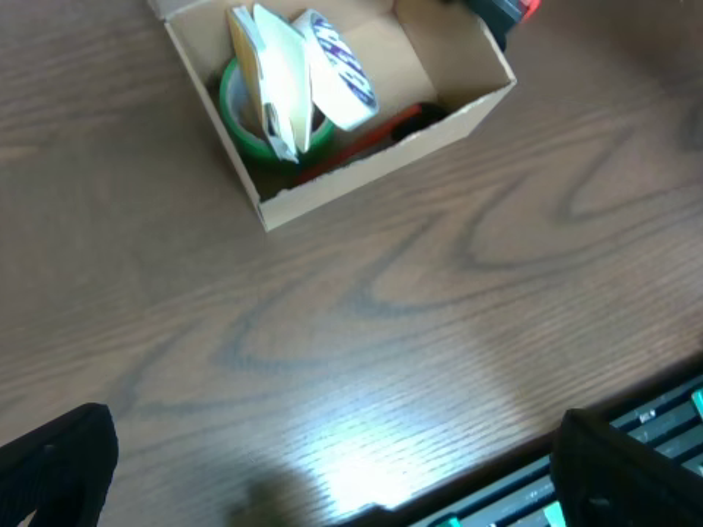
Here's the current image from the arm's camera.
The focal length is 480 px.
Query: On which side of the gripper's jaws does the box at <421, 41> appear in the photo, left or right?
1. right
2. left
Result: 1.
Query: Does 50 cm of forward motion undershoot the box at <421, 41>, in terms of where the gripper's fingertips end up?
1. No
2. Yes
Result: 1.
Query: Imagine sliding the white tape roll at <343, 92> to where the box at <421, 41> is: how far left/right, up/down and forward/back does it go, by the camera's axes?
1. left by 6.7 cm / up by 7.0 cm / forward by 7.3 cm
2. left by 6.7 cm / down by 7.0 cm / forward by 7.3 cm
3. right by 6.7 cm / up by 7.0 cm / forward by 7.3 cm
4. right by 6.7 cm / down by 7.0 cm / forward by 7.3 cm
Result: 3.
